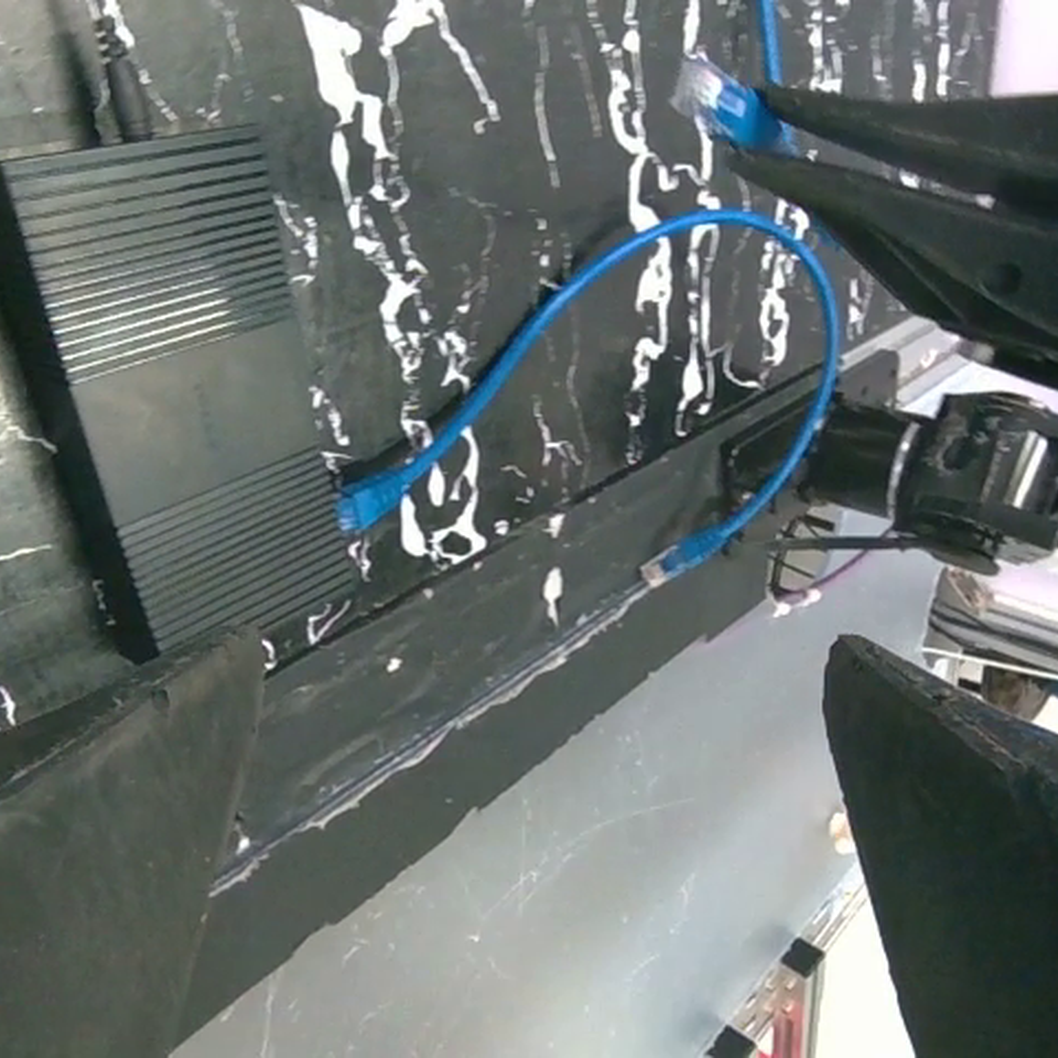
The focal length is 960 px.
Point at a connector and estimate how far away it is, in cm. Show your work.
Position in the image: (717, 100)
Endpoints: (679, 78), (776, 143)
Apparent size = sqrt((776 - 679)**2 + (143 - 78)**2) = 117 px
Actual size ~ 3.1 cm
Distance = focal length * actual size / apparent size = 960 * 3.1 / 117 = 25.4 cm
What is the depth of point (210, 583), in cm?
26.8
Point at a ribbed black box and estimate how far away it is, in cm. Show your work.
Position in the image: (126, 232)
Endpoints: (41, 411), (302, 346)
Apparent size = sqrt((302 - 41)**2 + (411 - 346)**2) = 269 px
Actual size ~ 6.9 cm
Distance = focal length * actual size / apparent size = 960 * 6.9 / 269 = 24.6 cm
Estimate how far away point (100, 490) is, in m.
0.240
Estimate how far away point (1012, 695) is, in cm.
162.0
